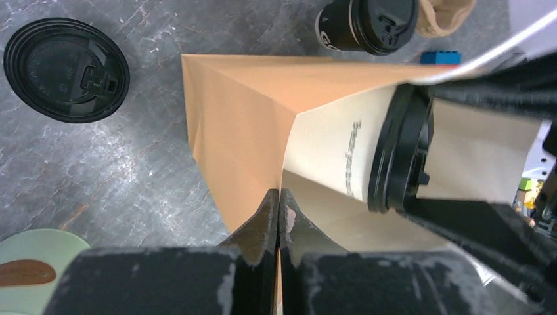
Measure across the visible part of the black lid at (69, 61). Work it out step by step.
Actual span ≈ 9.1 cm
Edges: (44, 113), (88, 25)
Span in the image = √((88 - 44)² + (113 - 25)²) = 98 px
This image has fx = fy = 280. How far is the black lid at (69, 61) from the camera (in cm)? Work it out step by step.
Depth = focal length · actual span / span in the image = 280 · 9.1 / 98 = 26.0 cm
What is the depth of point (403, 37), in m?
0.327
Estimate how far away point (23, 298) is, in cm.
23.4
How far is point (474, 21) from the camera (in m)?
0.535
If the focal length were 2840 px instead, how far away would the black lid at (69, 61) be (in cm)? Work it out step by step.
Depth = focal length · actual span / span in the image = 2840 · 9.1 / 98 = 263.7 cm
